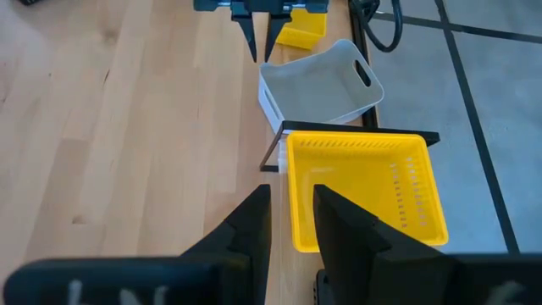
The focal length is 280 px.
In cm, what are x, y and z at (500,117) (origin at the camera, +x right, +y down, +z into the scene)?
(146.9, -22.2, 173.0)

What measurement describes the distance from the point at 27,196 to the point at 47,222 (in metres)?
0.050

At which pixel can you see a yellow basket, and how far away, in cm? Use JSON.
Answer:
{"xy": [364, 186], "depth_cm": 32.2}

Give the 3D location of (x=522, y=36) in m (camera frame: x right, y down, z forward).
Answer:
(1.869, -0.853, 2.015)

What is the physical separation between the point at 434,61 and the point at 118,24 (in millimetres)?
1886

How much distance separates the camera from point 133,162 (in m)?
0.442

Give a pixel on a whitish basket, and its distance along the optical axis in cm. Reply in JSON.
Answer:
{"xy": [322, 85], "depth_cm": 55.5}

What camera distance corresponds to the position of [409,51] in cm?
176.9

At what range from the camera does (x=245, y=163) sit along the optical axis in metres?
0.475

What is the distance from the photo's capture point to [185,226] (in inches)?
16.69

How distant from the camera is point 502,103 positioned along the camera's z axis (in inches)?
69.76

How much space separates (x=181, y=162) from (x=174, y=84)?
15.0 centimetres

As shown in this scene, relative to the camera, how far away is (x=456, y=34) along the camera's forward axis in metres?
1.900

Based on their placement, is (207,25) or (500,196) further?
(500,196)

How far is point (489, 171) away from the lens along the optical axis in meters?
1.581

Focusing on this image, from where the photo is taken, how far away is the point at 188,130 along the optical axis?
0.477 m

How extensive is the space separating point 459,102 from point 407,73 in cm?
37.5

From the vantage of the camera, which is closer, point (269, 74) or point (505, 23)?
point (269, 74)

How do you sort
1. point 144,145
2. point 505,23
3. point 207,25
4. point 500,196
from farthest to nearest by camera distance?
1. point 505,23
2. point 500,196
3. point 207,25
4. point 144,145
